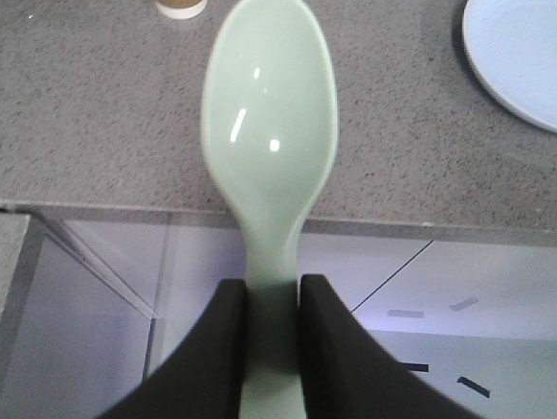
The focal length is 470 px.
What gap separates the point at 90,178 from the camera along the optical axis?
0.433 m

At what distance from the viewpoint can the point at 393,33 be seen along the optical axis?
0.521m

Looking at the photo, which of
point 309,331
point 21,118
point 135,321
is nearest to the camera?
point 309,331

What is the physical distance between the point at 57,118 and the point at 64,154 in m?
0.042

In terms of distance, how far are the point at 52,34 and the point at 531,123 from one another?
1.631ft

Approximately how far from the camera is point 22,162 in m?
0.437

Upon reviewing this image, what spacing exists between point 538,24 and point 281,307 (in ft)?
1.803

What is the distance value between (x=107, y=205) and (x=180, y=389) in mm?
379

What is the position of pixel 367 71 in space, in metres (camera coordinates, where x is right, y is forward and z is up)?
(0.094, 0.496, 0.145)

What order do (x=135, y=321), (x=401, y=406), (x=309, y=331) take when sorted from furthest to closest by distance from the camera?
(x=135, y=321)
(x=309, y=331)
(x=401, y=406)

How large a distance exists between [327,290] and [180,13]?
472 millimetres

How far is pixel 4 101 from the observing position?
0.462 m

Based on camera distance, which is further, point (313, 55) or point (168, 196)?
point (168, 196)

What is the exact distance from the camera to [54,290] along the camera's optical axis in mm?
511

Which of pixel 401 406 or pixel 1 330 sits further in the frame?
pixel 1 330

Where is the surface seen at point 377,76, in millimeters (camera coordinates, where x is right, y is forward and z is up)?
(104, 495, 140)

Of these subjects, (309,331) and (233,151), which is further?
(233,151)

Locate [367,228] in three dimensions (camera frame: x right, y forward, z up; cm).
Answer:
(8.2, 43.9, -1.8)

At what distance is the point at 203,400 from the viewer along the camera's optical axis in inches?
2.72

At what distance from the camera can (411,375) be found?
0.078m

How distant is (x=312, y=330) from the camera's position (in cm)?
9.6

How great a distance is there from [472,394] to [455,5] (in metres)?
0.927

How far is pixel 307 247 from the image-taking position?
0.503 m
